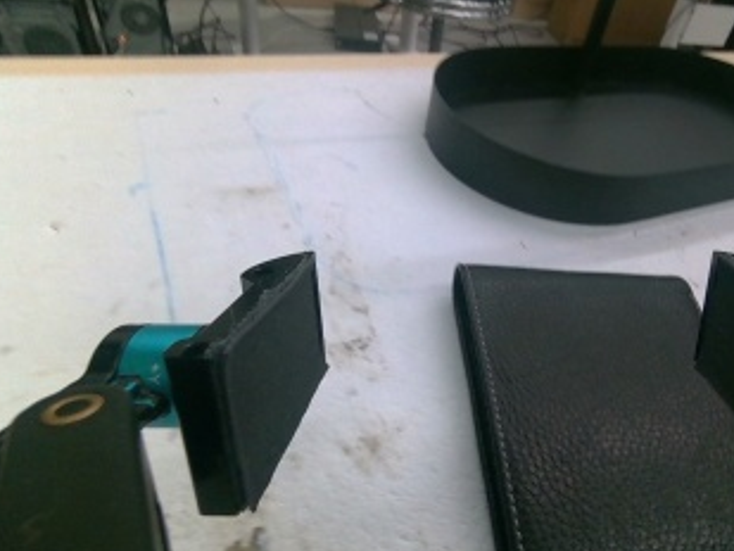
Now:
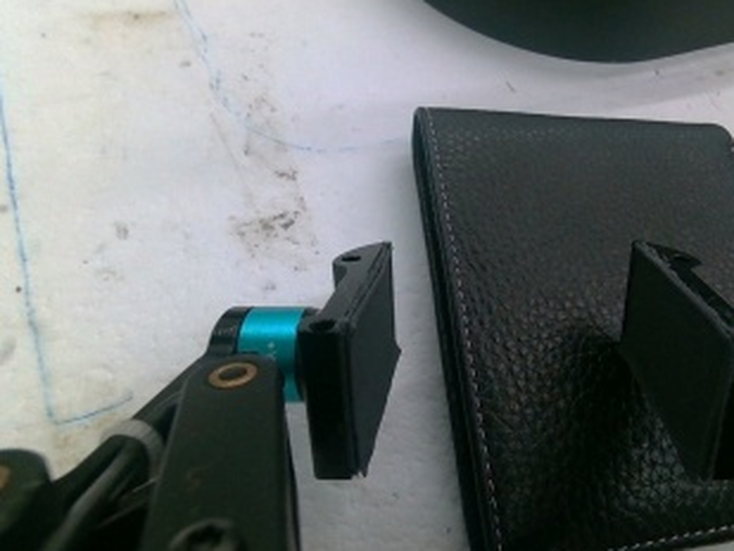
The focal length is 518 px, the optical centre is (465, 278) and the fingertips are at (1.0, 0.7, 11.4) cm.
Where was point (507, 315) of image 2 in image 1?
[527, 415]
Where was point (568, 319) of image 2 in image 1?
[572, 419]
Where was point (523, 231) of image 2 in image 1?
[537, 354]
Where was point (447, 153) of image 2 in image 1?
[481, 297]
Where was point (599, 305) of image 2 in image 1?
[593, 409]
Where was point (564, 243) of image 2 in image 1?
[567, 364]
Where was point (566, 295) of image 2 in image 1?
[570, 402]
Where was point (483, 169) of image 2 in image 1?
[507, 309]
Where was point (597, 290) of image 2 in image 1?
[591, 399]
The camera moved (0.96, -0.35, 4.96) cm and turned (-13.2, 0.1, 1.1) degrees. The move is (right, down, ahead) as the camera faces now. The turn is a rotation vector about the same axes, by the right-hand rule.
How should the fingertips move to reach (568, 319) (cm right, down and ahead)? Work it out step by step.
Same point in image 1: (572, 419)
Lens distortion: small
With the camera's turn undone = (572, 419) rotated by (13.2, -0.1, -1.1) degrees = (569, 294)
Parallax in y = 294 - 319 = -25 px
Pixels from centre = 294 - 278 = 16 px
Depth = (focal length · move down - pixels from centre · move ahead) / parallax = (518 · (-0.35) - 16 · 4.96) / (-25) = (-181.3 - 79.36) / (-25) = -260.66 / (-25) = 10.4 cm
Right of the camera = (x - centre x) · depth / focal length = (568 - 465) · 10.4 / 518 = 2.1 cm
Down from the camera = (y - centre y) · depth / focal length = (319 - 278) · 10.4 / 518 = 0.8 cm
From the fingertips = (right, down, depth) - fingertips = (2.1, 0.8, 10.4) - (1.0, 0.7, 11.4) = (1.1, 0.1, -1.0) cm
Is that point where the fingertips would close? yes
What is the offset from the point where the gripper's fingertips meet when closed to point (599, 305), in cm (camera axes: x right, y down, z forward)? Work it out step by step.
Same point in image 1: (593, 409)
Lens distortion: small
With the camera's turn undone = (593, 409) rotated by (13.2, -0.1, -1.1) degrees = (590, 285)
Parallax in y = 285 - 305 = -20 px
Pixels from centre = 285 - 278 = 7 px
Depth = (focal length · move down - pixels from centre · move ahead) / parallax = (518 · (-0.35) - 7 · 4.96) / (-20) = (-181.3 - 34.72) / (-20) = -216.02 / (-20) = 10.8 cm
Right of the camera = (x - centre x) · depth / focal length = (599 - 465) · 10.8 / 518 = 2.8 cm
Down from the camera = (y - centre y) · depth / focal length = (305 - 278) · 10.8 / 518 = 0.6 cm
From the fingertips = (right, down, depth) - fingertips = (2.8, 0.6, 10.8) - (1.0, 0.7, 11.4) = (1.8, -0.1, -0.6) cm
Is that point where the fingertips would close? yes
